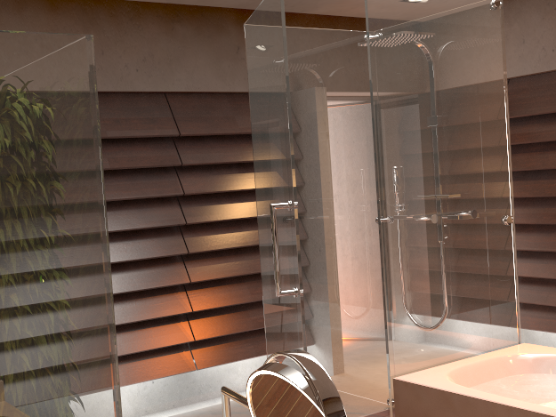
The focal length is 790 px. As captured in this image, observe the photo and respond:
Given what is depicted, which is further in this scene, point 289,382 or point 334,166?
point 334,166

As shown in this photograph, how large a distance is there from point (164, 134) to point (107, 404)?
3.02 meters

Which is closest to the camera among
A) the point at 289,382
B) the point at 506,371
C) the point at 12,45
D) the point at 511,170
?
the point at 289,382

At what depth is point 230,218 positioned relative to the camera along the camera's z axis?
522 centimetres

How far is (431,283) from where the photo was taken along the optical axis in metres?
3.60

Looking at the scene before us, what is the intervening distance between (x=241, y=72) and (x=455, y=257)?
2302 mm

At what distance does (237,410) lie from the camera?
4795mm

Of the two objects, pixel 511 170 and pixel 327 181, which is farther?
pixel 327 181

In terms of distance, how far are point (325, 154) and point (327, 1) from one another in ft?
4.06

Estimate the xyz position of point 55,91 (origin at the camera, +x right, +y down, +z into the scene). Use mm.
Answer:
(-577, -305, 2014)

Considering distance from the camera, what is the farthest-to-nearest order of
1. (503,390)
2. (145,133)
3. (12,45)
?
(145,133), (503,390), (12,45)

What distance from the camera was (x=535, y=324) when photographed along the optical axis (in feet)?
18.8

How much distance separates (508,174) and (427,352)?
99 cm

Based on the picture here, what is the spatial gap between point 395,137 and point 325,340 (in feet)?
4.59

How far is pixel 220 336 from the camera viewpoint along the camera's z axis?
5.18 m

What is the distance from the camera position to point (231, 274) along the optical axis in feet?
17.2

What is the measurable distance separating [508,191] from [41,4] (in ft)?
9.20

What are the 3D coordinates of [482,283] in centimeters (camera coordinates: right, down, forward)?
(97, 35, 381)

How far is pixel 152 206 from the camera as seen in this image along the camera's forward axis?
4953mm

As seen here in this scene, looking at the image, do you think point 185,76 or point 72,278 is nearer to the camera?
point 72,278

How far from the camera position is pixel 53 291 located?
2.00m

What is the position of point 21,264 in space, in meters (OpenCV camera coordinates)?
(-0.65, 0.14, 1.95)

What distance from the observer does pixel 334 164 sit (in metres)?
4.44
